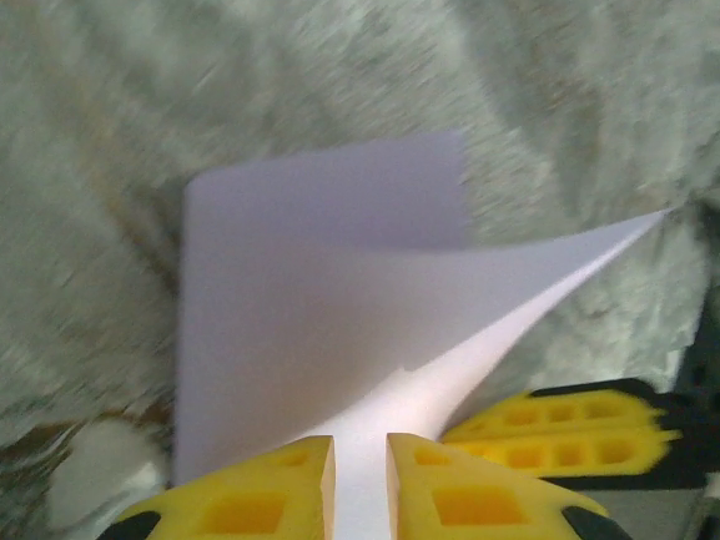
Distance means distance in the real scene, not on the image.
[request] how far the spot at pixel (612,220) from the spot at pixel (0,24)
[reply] 23.0 cm
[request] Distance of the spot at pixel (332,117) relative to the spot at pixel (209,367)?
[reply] 6.0 cm
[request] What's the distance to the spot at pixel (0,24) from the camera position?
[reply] 6.8 cm
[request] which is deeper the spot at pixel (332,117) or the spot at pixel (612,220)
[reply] The spot at pixel (612,220)
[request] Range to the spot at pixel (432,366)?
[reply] 14.9 cm
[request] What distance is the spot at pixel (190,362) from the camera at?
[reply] 9.5 cm
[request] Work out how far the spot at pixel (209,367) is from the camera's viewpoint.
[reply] 9.8 cm
